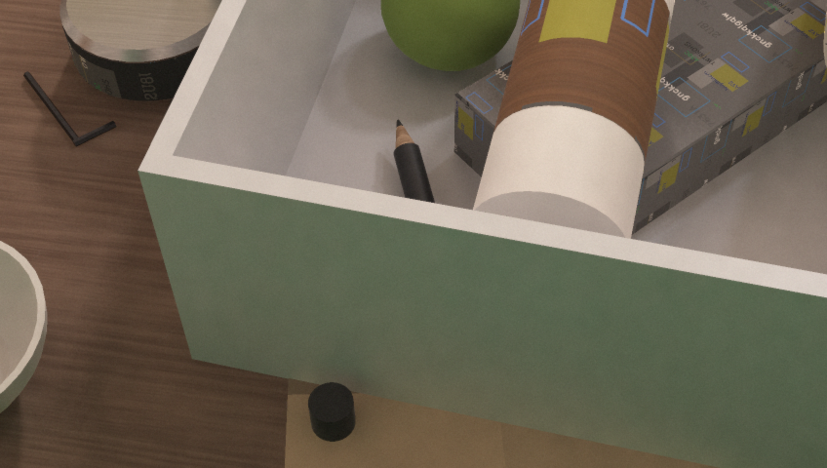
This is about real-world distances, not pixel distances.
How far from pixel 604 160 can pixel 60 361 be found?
0.782 feet

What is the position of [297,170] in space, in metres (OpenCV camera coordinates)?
(-0.053, -0.029, 0.584)

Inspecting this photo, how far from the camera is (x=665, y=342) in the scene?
43.5 centimetres

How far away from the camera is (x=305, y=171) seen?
1.915 ft

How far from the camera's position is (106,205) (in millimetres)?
577

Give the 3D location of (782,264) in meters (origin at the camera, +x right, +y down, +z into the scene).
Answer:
(0.159, 0.013, 0.547)

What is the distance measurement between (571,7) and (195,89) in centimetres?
15.2

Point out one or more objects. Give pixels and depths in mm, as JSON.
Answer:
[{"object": "hex key", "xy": [60, 118], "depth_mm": 606}]

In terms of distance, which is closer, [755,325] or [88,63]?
[755,325]

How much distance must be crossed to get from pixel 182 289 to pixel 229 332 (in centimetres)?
2.9

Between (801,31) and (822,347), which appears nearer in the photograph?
(822,347)

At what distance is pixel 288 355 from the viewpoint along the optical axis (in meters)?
0.51

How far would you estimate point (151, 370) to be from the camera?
1.716 ft

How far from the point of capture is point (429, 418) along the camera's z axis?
19.94 inches

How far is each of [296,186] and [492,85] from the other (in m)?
0.16

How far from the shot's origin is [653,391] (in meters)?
0.46

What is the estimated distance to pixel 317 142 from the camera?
594 millimetres

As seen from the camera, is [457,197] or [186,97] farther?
[457,197]
